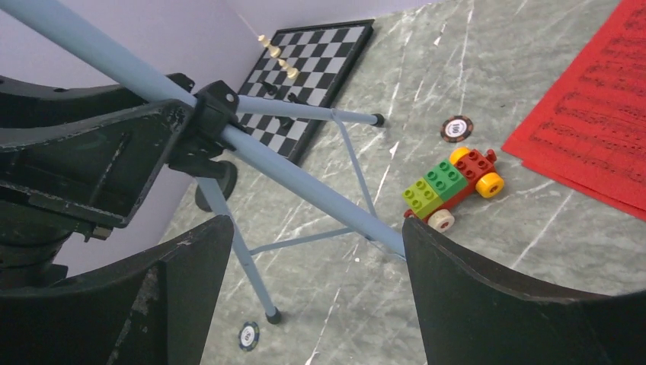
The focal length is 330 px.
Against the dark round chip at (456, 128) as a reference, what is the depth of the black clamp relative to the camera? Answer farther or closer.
closer
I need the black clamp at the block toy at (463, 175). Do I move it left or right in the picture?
right
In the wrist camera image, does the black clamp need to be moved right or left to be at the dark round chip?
right
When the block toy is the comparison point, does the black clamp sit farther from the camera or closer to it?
closer
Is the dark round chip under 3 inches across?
yes
